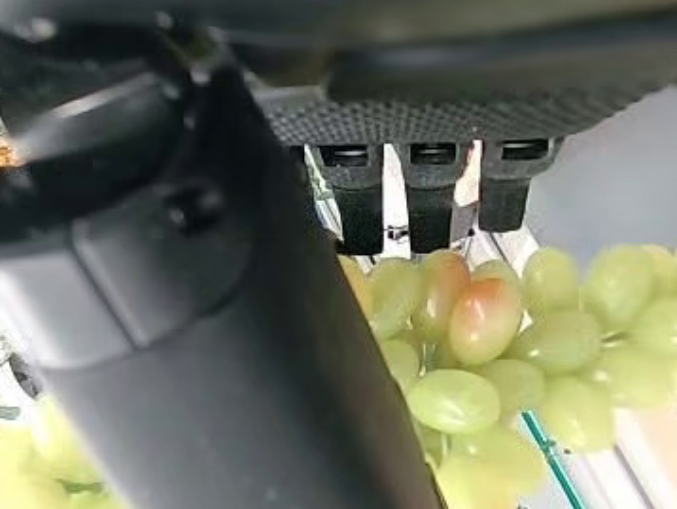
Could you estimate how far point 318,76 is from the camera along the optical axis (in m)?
0.064

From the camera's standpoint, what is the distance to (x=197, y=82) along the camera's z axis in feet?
0.193

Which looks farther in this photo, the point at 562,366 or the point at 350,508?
the point at 562,366

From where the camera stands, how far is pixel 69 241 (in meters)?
0.055

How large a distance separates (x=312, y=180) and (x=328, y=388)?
3.61 inches

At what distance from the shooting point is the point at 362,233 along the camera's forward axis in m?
0.166

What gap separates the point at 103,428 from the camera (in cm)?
6.4

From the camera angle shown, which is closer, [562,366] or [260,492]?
[260,492]

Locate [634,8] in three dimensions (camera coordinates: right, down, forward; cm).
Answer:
(2.8, -2.3, 5.5)

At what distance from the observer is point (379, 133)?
8.3cm

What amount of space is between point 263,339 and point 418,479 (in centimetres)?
3.9

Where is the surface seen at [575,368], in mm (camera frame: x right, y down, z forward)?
(64, 31, 150)

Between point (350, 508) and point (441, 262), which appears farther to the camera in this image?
point (441, 262)

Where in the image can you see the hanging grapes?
(553, 347)

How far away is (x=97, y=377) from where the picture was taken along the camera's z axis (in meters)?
0.061

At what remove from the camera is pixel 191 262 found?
5.8cm
